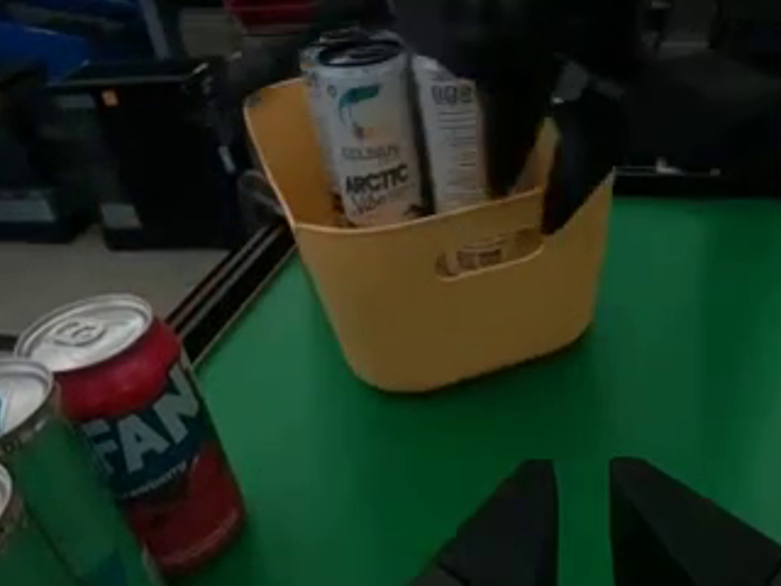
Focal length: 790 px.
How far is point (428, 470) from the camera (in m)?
0.417
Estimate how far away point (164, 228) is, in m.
2.499
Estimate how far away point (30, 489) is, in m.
0.263
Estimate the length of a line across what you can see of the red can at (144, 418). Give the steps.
Actual size ≈ 12.8 cm
Endpoints: (71, 305), (225, 542)
Size in pixels = sqrt((225 - 71)^2 + (542 - 305)^2) = 283 px
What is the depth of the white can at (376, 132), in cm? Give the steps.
Actual size ≈ 5.0 cm
Endpoints: (328, 139), (412, 127)
Size in pixels = sqrt((412 - 328)^2 + (139 - 127)^2) = 85 px
Depth = focal length * actual size / size in pixels = 790 * 5.0 / 85 = 46.5 cm
